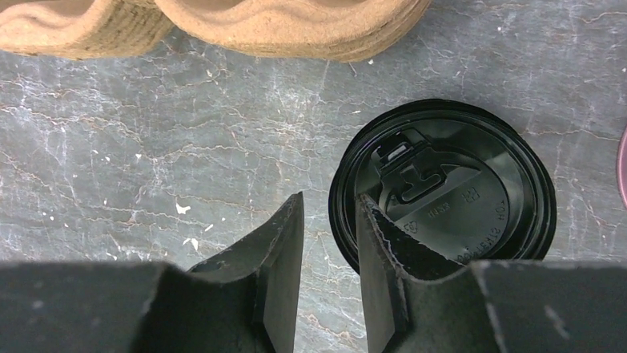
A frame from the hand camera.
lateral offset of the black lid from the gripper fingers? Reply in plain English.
Estimate: 4.9 centimetres right.
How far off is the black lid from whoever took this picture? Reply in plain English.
15.2 centimetres.
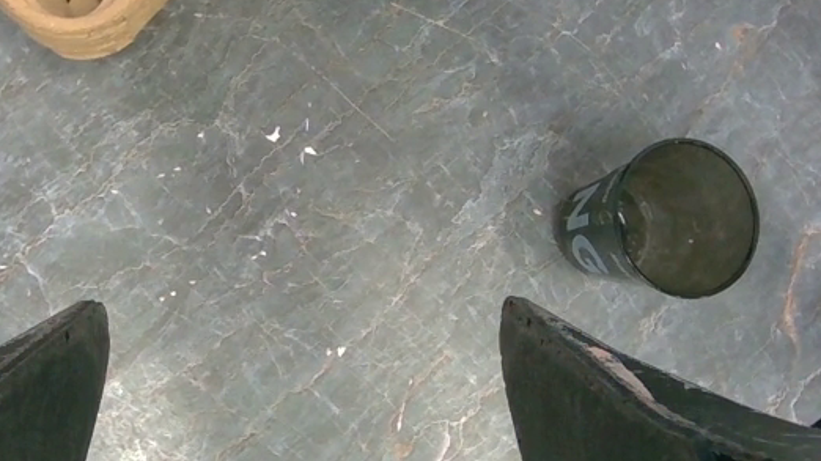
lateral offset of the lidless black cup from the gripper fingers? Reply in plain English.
Estimate: 22.8 centimetres right.
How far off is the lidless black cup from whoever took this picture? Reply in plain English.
43.7 centimetres.
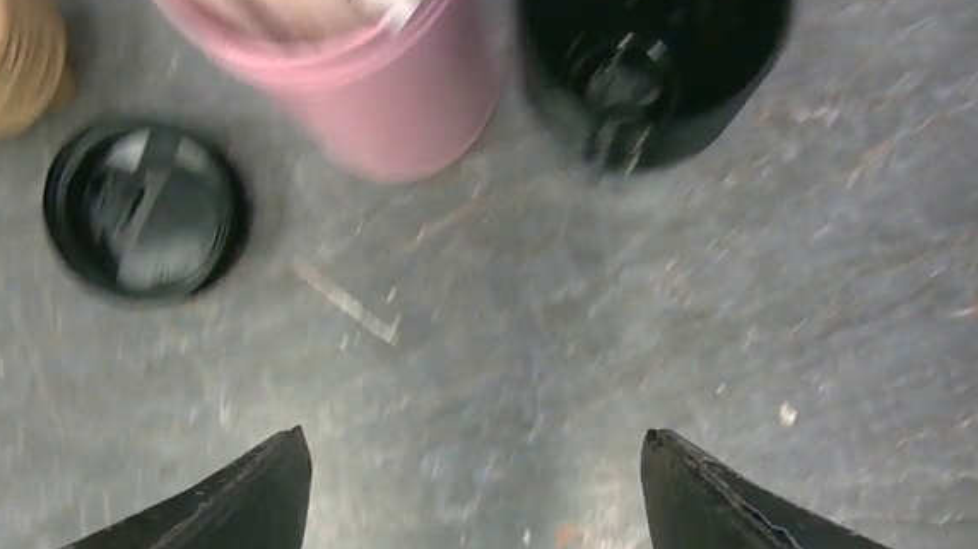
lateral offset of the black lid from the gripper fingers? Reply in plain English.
Estimate: 16.5 centimetres left.
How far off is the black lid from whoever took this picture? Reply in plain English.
36.6 centimetres.
